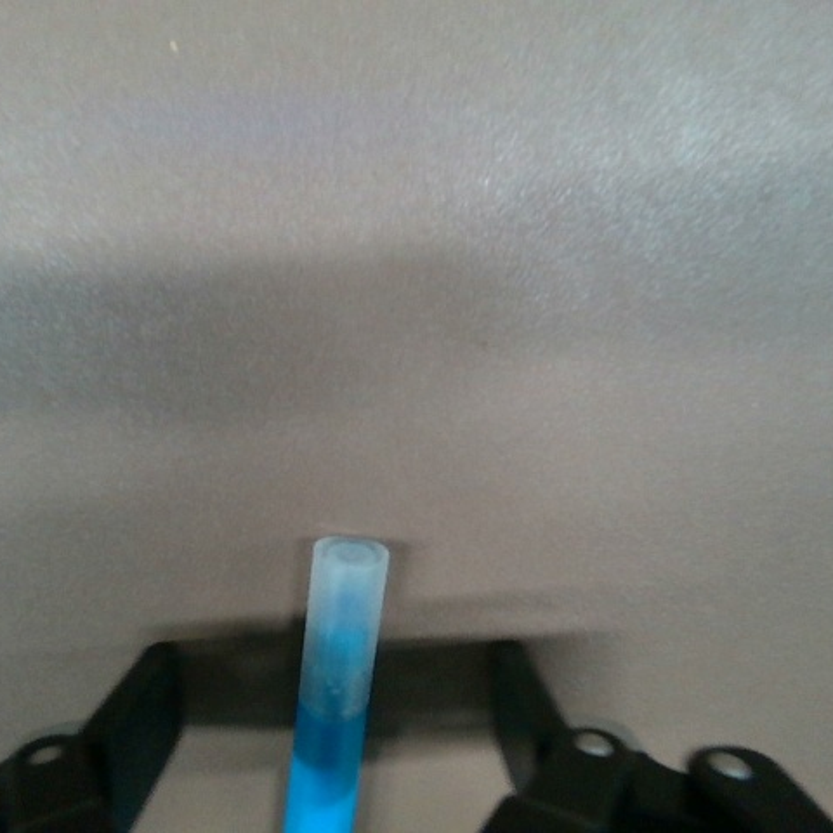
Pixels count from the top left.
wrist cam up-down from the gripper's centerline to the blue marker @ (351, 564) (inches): 1.4 up
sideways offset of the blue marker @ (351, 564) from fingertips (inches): 0.2 to the right
